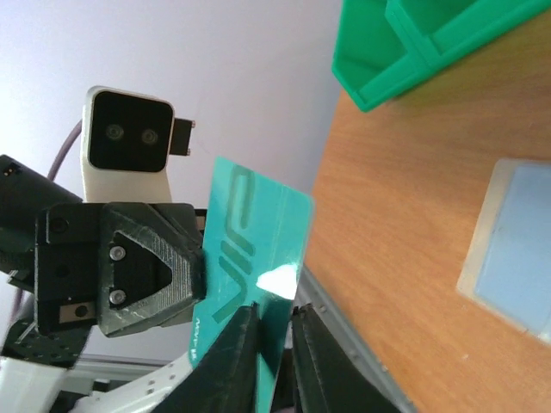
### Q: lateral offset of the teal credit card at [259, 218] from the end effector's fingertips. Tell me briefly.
0.2 in left.

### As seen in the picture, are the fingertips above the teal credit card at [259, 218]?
No.

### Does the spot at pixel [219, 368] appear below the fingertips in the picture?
Yes.

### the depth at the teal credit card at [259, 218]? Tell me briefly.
The teal credit card at [259, 218] sits about 3.9 in away.

